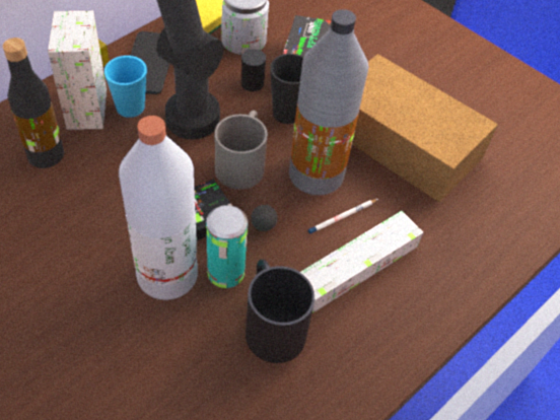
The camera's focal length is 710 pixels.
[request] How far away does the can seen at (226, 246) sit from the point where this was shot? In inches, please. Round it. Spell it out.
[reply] thirty-six inches
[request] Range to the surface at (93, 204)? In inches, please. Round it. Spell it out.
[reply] forty-three inches
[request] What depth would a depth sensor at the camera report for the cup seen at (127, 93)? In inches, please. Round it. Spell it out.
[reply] forty-five inches
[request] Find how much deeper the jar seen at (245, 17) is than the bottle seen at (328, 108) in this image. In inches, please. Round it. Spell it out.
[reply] ten inches
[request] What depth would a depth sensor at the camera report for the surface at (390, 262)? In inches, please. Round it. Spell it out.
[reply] forty-two inches
